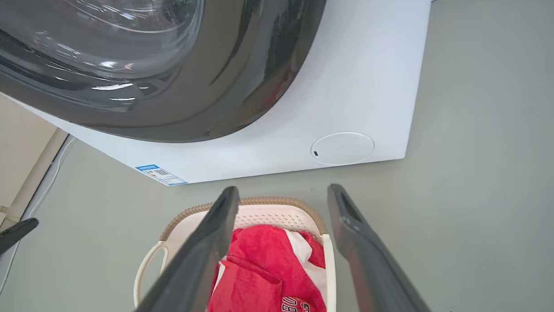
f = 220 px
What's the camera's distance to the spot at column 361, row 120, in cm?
Approx. 27.8 cm.
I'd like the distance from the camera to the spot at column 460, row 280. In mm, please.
Approx. 293 mm.
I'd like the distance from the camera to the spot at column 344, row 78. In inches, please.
Approx. 8.7 in.
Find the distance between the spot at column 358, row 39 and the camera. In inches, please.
Approx. 7.2 in.
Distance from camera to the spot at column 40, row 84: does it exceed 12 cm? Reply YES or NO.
YES.
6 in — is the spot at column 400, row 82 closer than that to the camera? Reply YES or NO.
NO.
